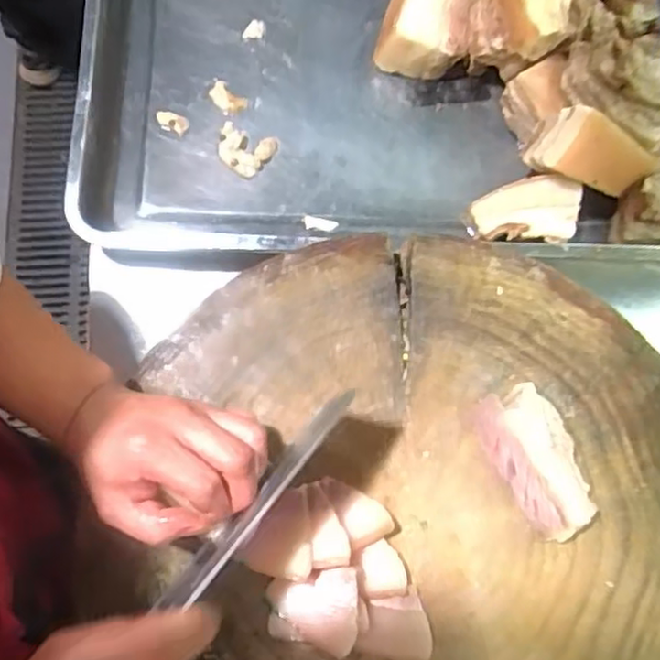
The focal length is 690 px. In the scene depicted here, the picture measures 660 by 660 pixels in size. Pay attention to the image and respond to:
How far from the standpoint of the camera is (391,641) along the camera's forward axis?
456 mm

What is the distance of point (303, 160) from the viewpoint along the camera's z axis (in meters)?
0.656

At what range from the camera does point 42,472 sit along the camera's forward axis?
61.5cm

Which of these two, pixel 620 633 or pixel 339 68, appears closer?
pixel 620 633

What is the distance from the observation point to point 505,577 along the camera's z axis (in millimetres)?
481

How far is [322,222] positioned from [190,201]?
12.4 centimetres

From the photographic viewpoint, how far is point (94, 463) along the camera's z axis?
40.2cm

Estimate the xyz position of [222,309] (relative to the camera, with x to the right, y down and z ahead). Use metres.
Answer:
(-0.080, -0.015, 0.512)

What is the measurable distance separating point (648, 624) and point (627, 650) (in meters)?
0.023

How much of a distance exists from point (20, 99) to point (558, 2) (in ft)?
4.579

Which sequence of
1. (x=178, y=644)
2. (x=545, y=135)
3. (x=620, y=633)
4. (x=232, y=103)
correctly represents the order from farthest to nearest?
(x=232, y=103)
(x=545, y=135)
(x=620, y=633)
(x=178, y=644)

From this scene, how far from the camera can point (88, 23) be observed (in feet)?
2.070

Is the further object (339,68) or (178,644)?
(339,68)

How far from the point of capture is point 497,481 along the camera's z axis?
495 mm

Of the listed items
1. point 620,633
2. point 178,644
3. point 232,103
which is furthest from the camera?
point 232,103

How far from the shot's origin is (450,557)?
48.6 centimetres

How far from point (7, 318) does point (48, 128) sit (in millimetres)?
1379

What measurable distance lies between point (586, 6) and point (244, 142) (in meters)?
0.318

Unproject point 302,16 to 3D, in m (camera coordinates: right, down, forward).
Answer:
(-0.027, -0.309, 0.696)

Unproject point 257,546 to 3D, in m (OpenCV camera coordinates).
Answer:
(-0.049, 0.145, 0.453)

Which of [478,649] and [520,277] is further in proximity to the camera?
[520,277]

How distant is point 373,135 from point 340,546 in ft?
1.313

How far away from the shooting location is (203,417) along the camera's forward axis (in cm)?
41.6
